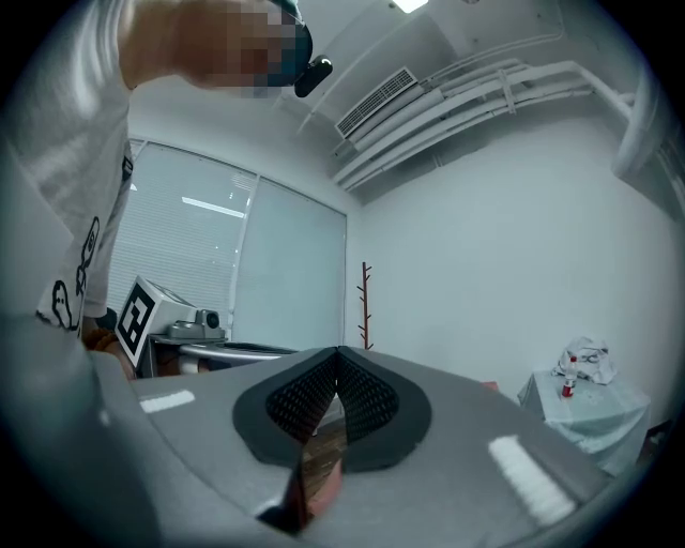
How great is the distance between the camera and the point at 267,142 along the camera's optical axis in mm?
1265

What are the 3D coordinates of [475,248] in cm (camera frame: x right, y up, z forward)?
(103.0, 17.9, 103.2)

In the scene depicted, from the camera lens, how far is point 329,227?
166.1 centimetres

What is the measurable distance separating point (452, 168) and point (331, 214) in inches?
51.56

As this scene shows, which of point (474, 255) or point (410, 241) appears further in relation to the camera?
point (410, 241)

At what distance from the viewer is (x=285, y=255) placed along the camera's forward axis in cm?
131.1

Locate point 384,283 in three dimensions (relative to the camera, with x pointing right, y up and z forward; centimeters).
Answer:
(44.5, -11.4, 163.8)

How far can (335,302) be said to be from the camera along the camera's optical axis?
1604 millimetres

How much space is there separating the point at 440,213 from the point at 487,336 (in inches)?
42.37

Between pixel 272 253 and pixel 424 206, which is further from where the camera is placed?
pixel 424 206

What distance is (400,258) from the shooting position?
1534mm

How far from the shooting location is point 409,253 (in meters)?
1.471

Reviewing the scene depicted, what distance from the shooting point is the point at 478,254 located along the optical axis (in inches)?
39.71

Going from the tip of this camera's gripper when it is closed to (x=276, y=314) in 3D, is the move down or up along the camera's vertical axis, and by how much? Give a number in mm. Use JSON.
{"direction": "down", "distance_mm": 278}

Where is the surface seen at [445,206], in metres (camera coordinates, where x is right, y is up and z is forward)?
(0.930, 0.591, 1.245)

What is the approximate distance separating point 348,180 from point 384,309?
1.505 metres

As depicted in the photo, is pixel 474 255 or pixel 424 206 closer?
pixel 474 255

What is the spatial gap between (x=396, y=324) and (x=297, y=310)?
0.923 m

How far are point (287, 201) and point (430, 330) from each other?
168.1 cm

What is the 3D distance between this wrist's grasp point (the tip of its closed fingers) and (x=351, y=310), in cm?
164.9

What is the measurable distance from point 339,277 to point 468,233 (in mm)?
1242

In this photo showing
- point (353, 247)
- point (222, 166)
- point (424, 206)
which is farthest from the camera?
point (353, 247)

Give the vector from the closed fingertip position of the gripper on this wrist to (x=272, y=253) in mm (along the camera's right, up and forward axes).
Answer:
(-548, 205, 1132)

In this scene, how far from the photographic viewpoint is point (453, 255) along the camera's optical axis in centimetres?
116.2

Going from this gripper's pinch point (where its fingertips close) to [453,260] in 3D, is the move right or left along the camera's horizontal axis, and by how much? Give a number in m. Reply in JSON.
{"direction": "right", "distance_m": 0.910}

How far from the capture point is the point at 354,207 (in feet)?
6.419

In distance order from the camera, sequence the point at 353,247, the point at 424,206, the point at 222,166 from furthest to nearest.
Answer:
the point at 353,247 → the point at 424,206 → the point at 222,166
